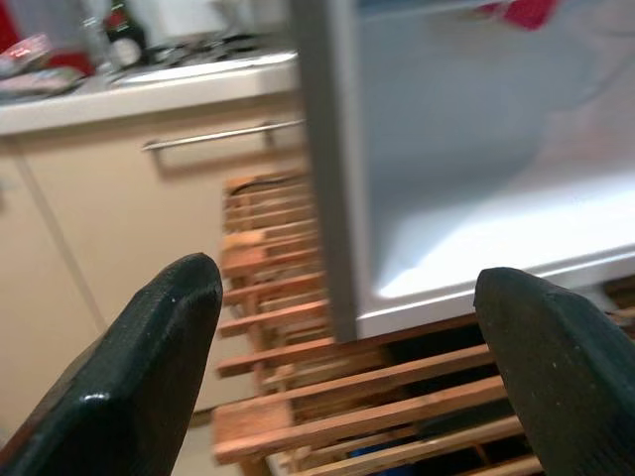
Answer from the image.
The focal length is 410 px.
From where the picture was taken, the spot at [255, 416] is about 26 cm away.
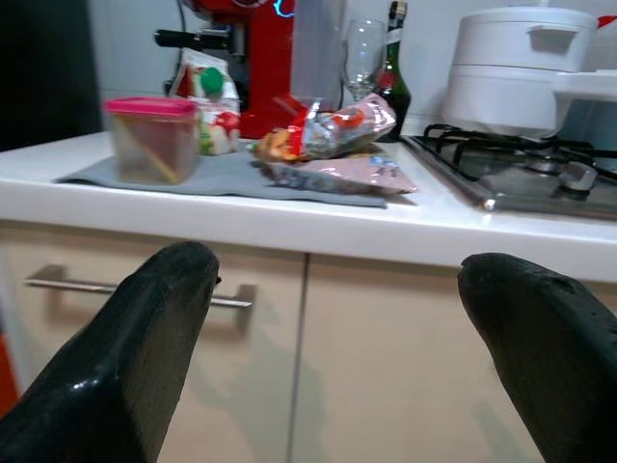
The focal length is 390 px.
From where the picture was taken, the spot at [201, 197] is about 32 cm away.
